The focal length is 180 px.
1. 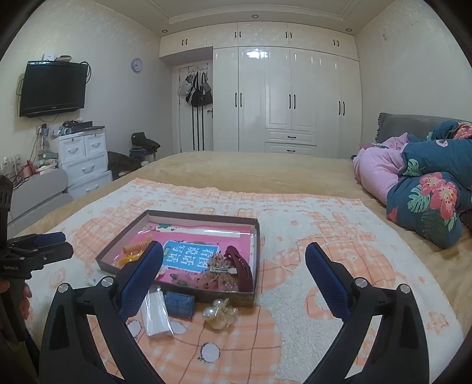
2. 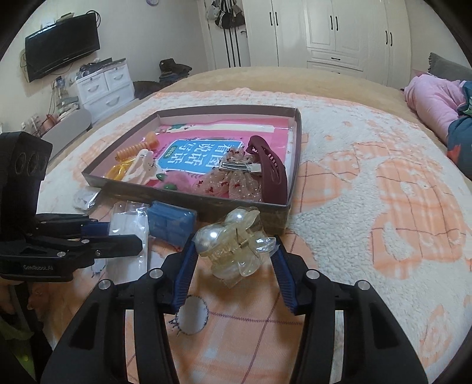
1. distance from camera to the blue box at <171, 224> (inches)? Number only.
5.6
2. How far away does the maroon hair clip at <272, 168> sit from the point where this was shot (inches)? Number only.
7.0
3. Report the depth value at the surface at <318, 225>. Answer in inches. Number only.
5.9
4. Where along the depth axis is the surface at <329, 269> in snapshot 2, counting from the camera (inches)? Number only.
4.6
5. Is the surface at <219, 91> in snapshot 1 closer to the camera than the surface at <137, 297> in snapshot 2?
nope
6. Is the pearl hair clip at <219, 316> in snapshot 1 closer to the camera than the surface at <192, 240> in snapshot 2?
nope
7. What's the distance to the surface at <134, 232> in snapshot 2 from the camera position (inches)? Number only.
5.6
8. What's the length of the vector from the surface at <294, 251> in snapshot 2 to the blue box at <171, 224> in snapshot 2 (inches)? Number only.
4.1
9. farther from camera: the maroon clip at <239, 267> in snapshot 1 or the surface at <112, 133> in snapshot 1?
surface at <112, 133> in snapshot 1
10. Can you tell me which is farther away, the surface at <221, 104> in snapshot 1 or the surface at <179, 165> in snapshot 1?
surface at <221, 104> in snapshot 1
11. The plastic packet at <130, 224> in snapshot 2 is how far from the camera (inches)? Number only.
5.7
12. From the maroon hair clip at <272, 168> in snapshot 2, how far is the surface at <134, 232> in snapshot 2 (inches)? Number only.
5.7
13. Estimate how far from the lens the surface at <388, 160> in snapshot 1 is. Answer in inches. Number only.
23.1
